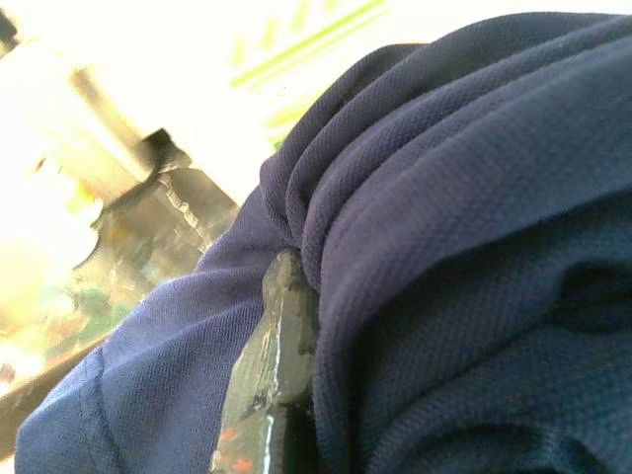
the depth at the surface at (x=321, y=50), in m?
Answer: 0.138 m.
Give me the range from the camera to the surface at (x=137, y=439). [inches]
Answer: 3.7 in.
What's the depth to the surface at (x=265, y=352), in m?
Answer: 0.066 m.
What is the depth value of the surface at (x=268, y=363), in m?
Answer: 0.063 m.
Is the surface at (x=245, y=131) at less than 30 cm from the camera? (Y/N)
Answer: Y.
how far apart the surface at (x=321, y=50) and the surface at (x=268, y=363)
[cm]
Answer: 11.3 cm.
